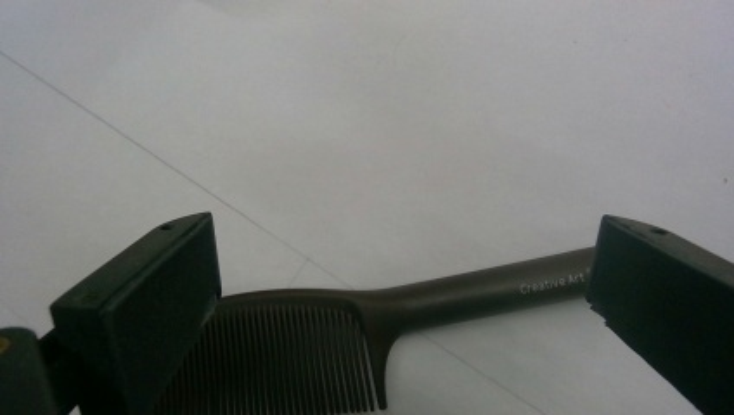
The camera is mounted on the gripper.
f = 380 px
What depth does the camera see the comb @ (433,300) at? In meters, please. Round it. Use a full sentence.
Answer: The range from the camera to the comb @ (433,300) is 0.15 m.
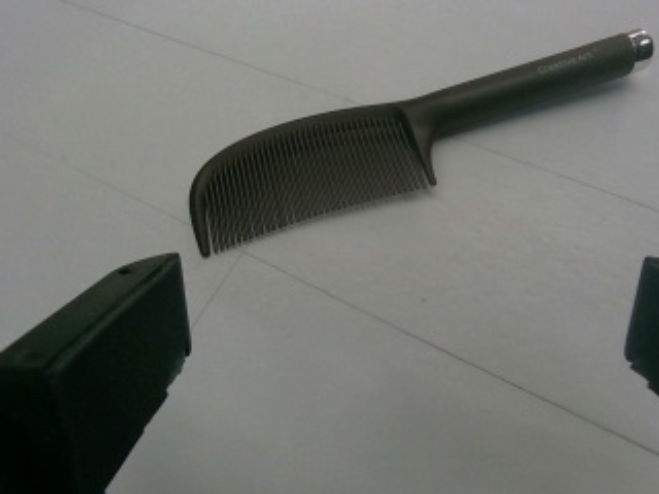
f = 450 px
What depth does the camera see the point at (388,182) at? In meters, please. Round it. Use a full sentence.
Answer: The range from the camera to the point at (388,182) is 0.20 m.
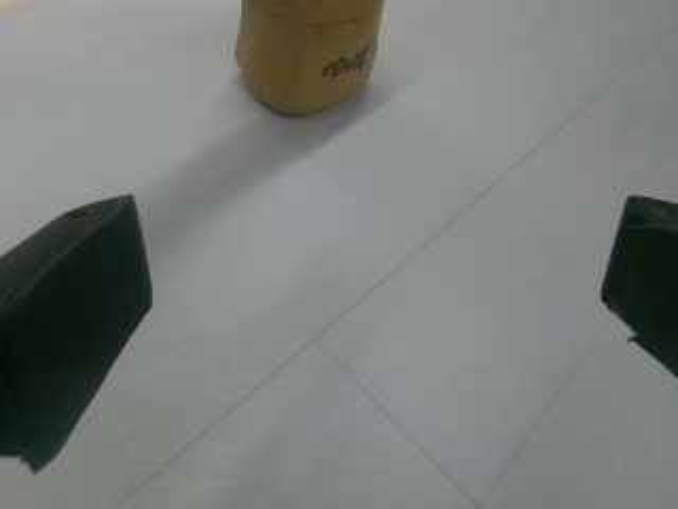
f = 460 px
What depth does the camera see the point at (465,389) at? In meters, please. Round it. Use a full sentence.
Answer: The range from the camera to the point at (465,389) is 0.20 m.
